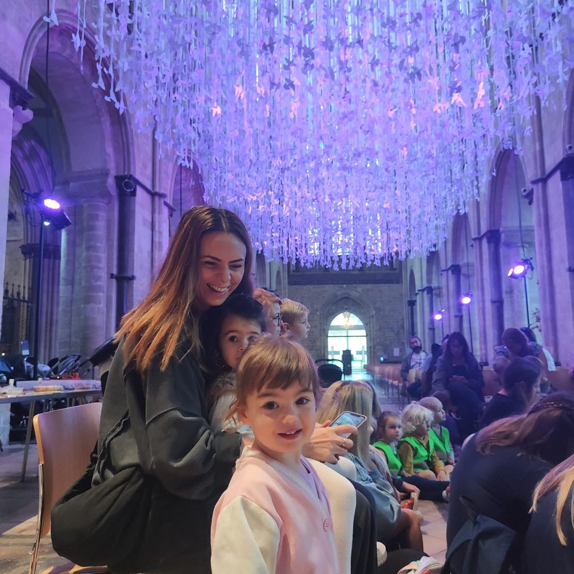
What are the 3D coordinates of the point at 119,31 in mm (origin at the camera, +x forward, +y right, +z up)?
(4527, -1554, 2374)

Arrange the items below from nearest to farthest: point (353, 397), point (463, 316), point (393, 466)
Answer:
1. point (353, 397)
2. point (393, 466)
3. point (463, 316)

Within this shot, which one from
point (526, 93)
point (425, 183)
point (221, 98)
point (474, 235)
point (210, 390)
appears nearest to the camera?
point (210, 390)

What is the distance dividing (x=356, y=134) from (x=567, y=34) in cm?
255

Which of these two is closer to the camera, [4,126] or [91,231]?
[4,126]

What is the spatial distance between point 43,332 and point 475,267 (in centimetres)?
946

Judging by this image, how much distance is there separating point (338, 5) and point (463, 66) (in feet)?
4.98

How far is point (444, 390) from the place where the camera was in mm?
4754

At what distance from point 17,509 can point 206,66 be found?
458 cm

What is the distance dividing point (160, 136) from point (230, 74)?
3.96 feet

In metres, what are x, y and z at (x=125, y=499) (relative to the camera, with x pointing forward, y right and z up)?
(0.92, -0.31, -0.40)

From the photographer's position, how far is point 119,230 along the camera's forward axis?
729 centimetres

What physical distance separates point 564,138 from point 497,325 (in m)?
4.72

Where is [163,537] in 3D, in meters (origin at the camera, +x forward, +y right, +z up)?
(0.95, -0.24, -0.49)

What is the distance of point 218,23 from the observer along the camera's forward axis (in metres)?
4.60

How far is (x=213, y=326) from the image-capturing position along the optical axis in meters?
1.20

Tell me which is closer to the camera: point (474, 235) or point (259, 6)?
point (259, 6)

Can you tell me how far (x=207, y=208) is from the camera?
1198mm

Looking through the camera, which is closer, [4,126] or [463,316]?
[4,126]

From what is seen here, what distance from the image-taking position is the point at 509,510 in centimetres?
144

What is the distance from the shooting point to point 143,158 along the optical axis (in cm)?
771

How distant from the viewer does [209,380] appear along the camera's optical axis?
1131 millimetres

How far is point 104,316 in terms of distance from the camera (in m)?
6.91
